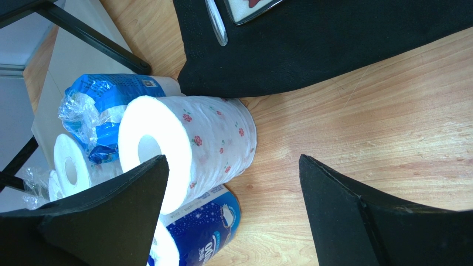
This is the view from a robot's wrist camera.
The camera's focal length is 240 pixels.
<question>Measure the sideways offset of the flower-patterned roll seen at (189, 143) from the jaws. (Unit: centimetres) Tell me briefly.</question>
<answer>About 3.6 cm left.</answer>
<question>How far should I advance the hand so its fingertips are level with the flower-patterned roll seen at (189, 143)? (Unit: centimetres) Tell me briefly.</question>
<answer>Close to 3.4 cm.</answer>
